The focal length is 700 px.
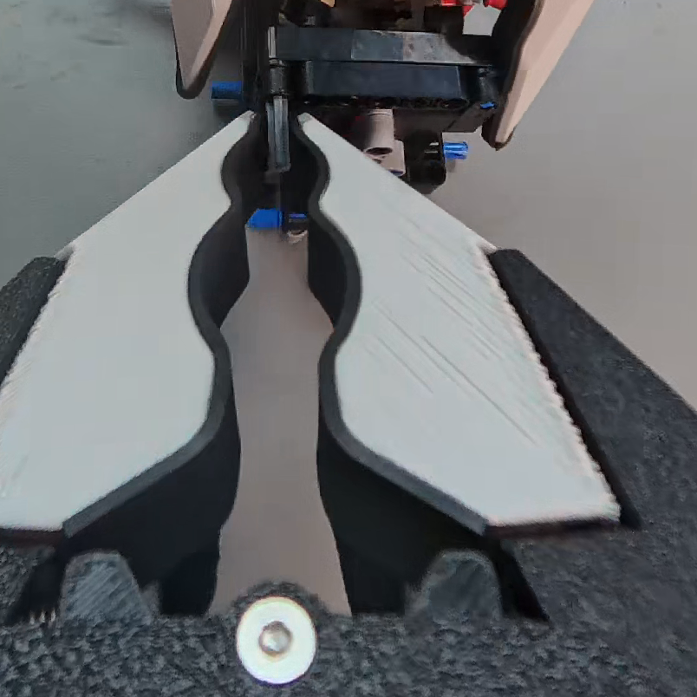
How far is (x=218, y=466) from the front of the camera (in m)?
0.07

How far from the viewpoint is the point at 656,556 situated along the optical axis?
0.07m

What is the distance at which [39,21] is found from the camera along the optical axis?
172 mm

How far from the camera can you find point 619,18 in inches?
8.55

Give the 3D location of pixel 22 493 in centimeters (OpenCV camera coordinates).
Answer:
(-3.1, 1.3, 6.8)

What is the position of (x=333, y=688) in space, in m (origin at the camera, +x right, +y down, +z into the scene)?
(-0.002, 0.023, 0.056)

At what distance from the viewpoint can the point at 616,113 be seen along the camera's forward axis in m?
0.21

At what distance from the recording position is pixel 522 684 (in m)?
0.06

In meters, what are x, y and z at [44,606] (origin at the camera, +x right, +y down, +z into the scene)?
(-0.027, 0.021, 0.064)

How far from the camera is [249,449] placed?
177 millimetres

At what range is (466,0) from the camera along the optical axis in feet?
0.55

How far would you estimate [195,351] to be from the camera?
81 mm
